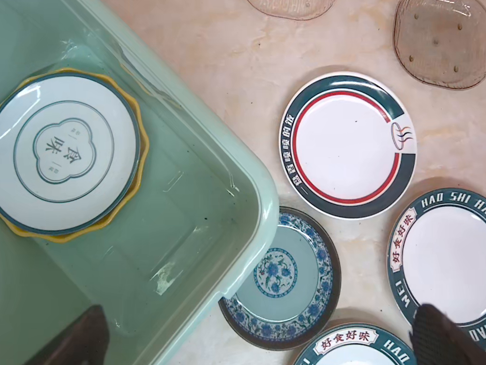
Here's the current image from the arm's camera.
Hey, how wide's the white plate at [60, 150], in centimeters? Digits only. 17.7
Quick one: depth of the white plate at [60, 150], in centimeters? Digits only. 38.1
